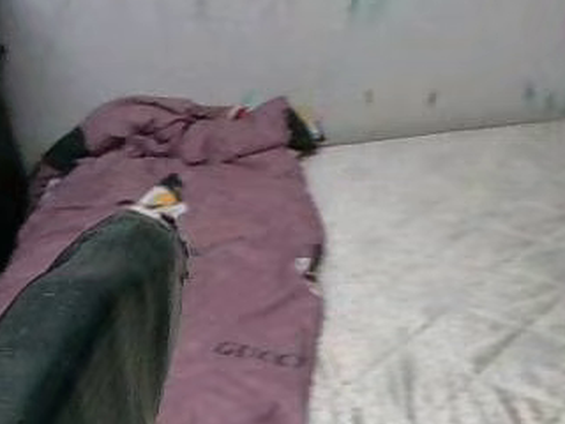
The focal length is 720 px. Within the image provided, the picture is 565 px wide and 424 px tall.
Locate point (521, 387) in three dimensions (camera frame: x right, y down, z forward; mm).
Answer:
(224, 165, 653)

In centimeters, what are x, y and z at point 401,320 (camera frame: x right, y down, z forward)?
(13.3, 12.0, 78.9)

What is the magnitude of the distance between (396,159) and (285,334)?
21.52 inches

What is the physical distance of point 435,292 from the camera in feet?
2.724

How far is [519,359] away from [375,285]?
8.67 inches

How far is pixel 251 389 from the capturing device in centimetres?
69.0

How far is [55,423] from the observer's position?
0.206ft

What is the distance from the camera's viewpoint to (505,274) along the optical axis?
83.7 centimetres

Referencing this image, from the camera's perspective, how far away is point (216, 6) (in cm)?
128.4

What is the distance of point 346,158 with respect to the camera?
1276 millimetres

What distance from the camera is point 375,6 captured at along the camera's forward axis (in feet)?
4.165

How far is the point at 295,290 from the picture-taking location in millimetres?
839

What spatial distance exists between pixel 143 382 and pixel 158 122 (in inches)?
48.50

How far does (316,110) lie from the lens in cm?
134.5

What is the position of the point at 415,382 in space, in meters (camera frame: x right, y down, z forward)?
(0.130, 0.165, 0.686)

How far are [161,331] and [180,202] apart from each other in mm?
998

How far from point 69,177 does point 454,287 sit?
704 millimetres

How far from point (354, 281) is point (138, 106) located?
0.615m
